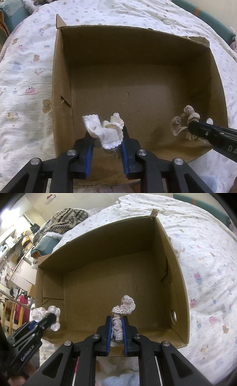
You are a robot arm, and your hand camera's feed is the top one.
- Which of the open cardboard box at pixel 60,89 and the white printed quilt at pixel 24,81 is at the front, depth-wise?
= open cardboard box
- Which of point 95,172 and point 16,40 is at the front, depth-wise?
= point 95,172
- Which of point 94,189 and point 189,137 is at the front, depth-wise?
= point 94,189
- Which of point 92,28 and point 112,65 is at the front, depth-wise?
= point 92,28
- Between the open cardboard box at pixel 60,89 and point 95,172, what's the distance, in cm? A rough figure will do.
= 11
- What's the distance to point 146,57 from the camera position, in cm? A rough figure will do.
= 23
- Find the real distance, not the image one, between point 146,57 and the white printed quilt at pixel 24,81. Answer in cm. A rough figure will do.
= 27
